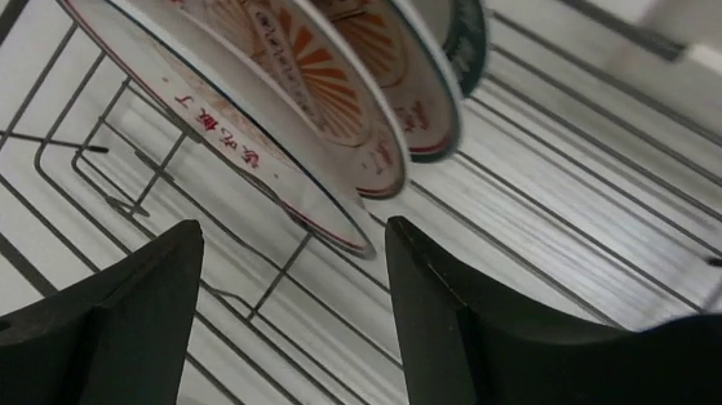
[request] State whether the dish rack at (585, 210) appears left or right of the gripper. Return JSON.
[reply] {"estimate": "right"}
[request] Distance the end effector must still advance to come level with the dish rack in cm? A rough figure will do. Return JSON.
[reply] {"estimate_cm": 9}
